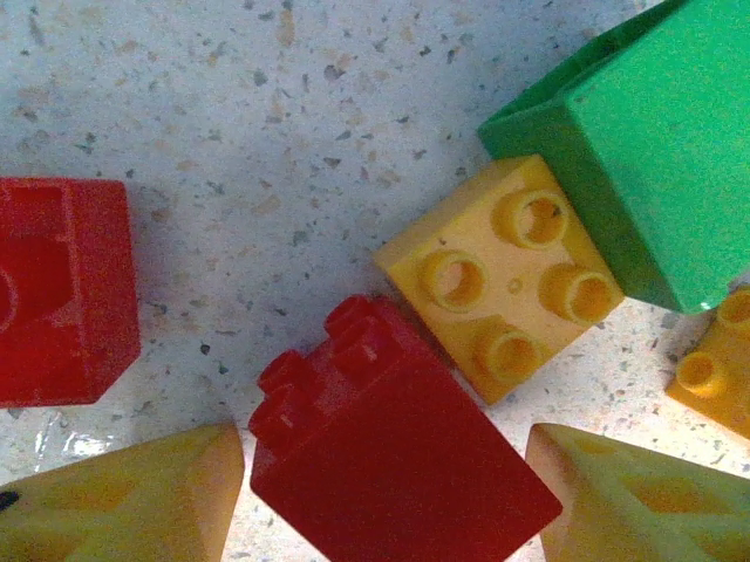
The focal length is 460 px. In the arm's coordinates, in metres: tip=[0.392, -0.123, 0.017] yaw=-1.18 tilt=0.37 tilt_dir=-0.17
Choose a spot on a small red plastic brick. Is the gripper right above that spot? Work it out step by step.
Small red plastic brick: pixel (399, 439)
Where the gripper would land: (381, 447)
Error right in the image ≈ -0.002 m
Error up in the image ≈ 0.015 m
Image right, in the arm's axes = (cos(yaw), sin(yaw)) = (cos(-1.18), sin(-1.18)) = (0.381, -0.925)
Image up, in the arm's axes = (-sin(yaw), cos(yaw)) = (0.925, 0.381)
Move = error right × image right + error up × image up = -0.002 × (0.381, -0.925) + 0.015 × (0.925, 0.381) = (0.013, 0.008) m
New position = tip + move = (0.392, -0.123) + (0.013, 0.008) = (0.405, -0.115) m
Distance to move = √(0.013² + 0.008²) = 0.015 m
Lined up (within 0.02 m)? 0.015 < 0.02, so yes
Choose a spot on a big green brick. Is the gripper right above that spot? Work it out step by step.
Big green brick: pixel (639, 141)
Where the gripper would land: (381, 447)
Error right in the image ≈ 0.030 m
Error up in the image ≈ 0.058 m
Image right, in the arm's axes = (cos(yaw), sin(yaw)) = (cos(-1.18), sin(-1.18)) = (0.381, -0.925)
Image up, in the arm's axes = (-sin(yaw), cos(yaw)) = (0.925, 0.381)
Move = error right × image right + error up × image up = 0.030 × (0.381, -0.925) + 0.058 × (0.925, 0.381) = (0.065, -0.006) m
New position = tip + move = (0.392, -0.123) + (0.065, -0.006) = (0.457, -0.129) m
Distance to move = √(0.065² + (-0.006)²) = 0.065 m
Lined up (within 0.02 m)? 0.065 ≥ 0.02, so no
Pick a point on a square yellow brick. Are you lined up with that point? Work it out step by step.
Square yellow brick: pixel (504, 275)
Where the gripper would land: (381, 447)
Error right in the image ≈ 0.017 m
Error up in the image ≈ 0.037 m
Image right, in the arm's axes = (cos(yaw), sin(yaw)) = (cos(-1.18), sin(-1.18)) = (0.381, -0.925)
Image up, in the arm's axes = (-sin(yaw), cos(yaw)) = (0.925, 0.381)
Move = error right × image right + error up × image up = 0.017 × (0.381, -0.925) + 0.037 × (0.925, 0.381) = (0.041, -0.002) m
New position = tip + move = (0.392, -0.123) + (0.041, -0.002) = (0.433, -0.125) m
Distance to move = √(0.041² + (-0.002)²) = 0.041 m
Lined up (within 0.02 m)? 0.041 ≥ 0.02, so no
